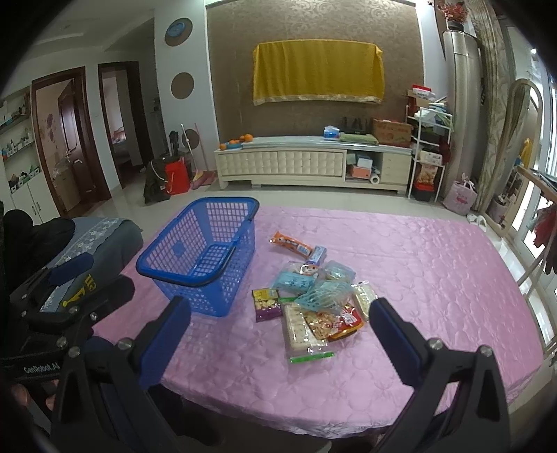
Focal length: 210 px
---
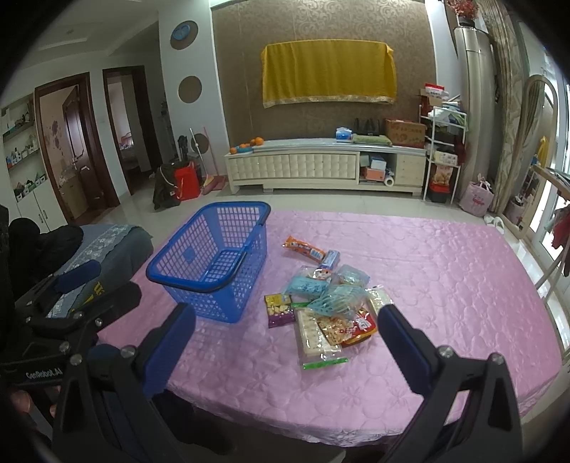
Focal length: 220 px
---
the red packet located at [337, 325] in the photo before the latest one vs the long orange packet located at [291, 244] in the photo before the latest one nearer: red packet
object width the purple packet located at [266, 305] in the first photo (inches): 2
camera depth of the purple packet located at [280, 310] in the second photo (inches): 14
